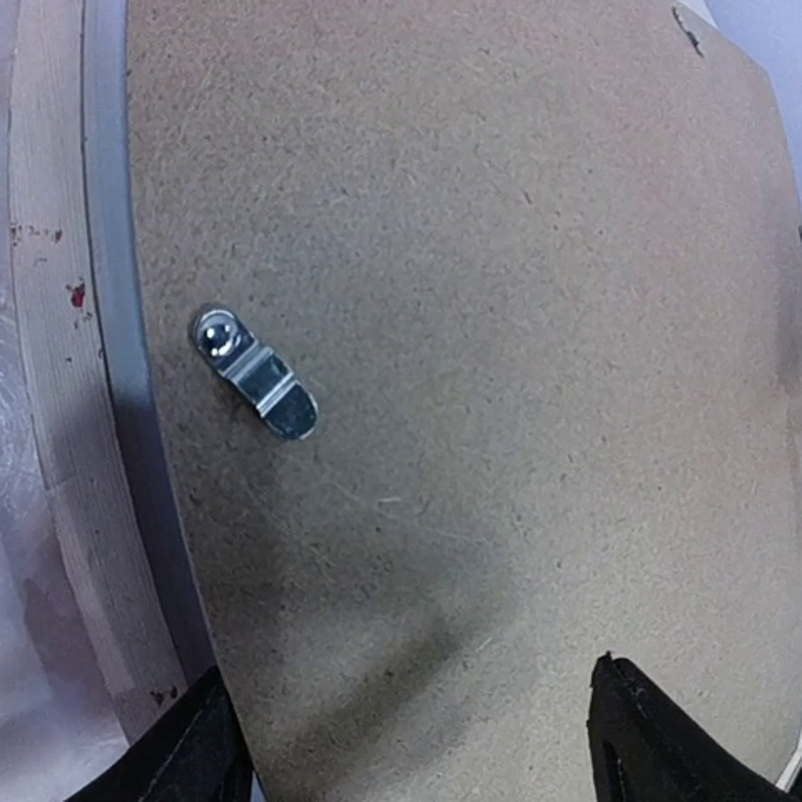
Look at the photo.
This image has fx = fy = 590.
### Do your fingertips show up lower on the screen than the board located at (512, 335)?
yes

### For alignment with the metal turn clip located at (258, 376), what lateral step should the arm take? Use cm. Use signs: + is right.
-2.7

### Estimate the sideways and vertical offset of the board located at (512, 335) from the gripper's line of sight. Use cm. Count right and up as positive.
(2.3, 4.0)

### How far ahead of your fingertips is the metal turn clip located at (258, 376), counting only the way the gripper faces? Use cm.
2.8

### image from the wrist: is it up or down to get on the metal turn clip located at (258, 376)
up

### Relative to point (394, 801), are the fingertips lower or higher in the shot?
higher

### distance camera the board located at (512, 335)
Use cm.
13.9

